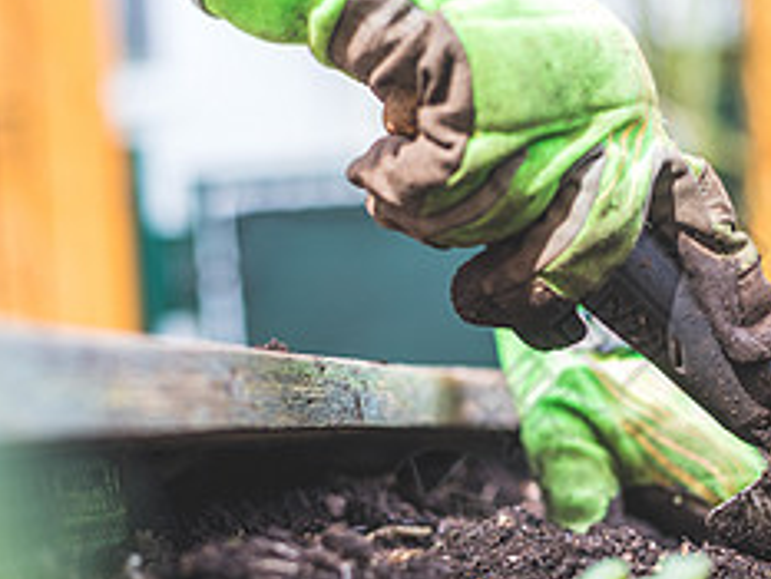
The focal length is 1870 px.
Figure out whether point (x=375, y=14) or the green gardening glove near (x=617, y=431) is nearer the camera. It's point (x=375, y=14).
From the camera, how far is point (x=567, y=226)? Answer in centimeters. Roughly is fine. Roughly 71 centimeters.
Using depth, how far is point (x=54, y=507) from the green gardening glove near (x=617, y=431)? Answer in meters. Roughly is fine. Approximately 0.33 meters.
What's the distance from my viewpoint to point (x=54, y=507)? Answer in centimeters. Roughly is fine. 60 centimeters.
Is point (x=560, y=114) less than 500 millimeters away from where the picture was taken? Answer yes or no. no
